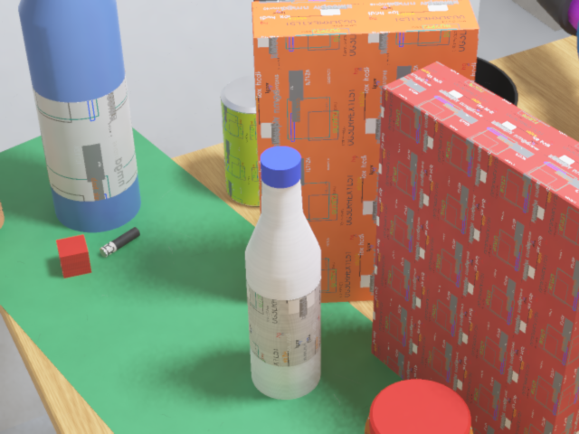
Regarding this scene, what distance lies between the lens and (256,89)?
0.915 meters

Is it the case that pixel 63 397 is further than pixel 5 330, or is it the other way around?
pixel 5 330

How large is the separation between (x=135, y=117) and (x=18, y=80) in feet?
0.599

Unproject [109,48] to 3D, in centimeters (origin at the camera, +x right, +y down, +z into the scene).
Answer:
(-16.3, -15.3, 104.0)

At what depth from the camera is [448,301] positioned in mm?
886

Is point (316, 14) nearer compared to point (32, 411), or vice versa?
point (316, 14)

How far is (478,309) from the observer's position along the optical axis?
858 millimetres

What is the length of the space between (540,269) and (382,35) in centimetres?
22.9

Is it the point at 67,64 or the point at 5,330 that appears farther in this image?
the point at 5,330

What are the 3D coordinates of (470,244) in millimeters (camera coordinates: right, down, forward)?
(131, 20, 833)

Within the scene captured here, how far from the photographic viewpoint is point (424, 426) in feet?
2.641

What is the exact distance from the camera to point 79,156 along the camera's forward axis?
3.582 feet

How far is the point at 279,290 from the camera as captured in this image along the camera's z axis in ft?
2.938

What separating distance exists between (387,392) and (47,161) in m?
0.461

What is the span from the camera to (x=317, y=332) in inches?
37.34

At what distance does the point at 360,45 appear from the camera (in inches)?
35.22

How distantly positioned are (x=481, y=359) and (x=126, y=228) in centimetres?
42.6
